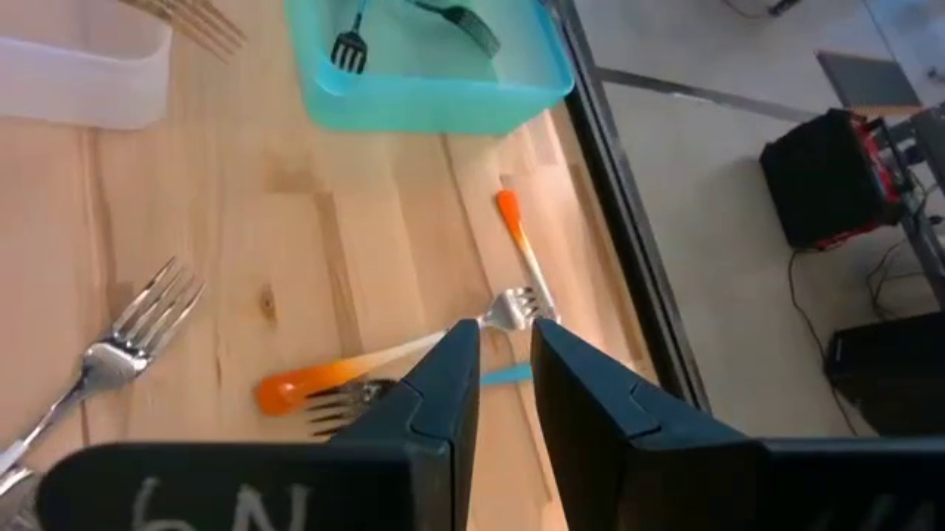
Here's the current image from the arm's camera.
What's the horizontal offset of the orange-handled fork near (x=284, y=390) from the tool tip in this view in millimetres? Answer in JSON. Use signs: + is right.
Answer: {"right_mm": -106}
The gold fork near (x=201, y=31), the teal handle near (x=517, y=373): which is nearer to the fingertips? Answer in JSON.
Answer: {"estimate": "teal handle"}
Give the along-axis distance from the fingertip plane to the orange-handled fork near (x=284, y=390). [millimetres] Answer in JSON.
Answer: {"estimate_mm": 112}
Estimate the vertical offset, in the gripper frame, from the end-effector axis to the orange-handled fork near (x=284, y=390). [millimetres] Answer in JSON. Positive means up.
Answer: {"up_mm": -94}
